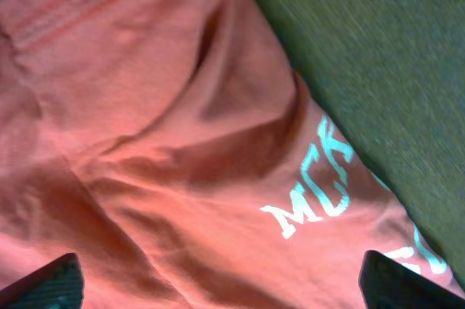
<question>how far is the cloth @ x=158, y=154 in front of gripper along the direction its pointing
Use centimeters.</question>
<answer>7.2 cm.</answer>
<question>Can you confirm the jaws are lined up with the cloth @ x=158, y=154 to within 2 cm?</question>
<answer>Nope.</answer>
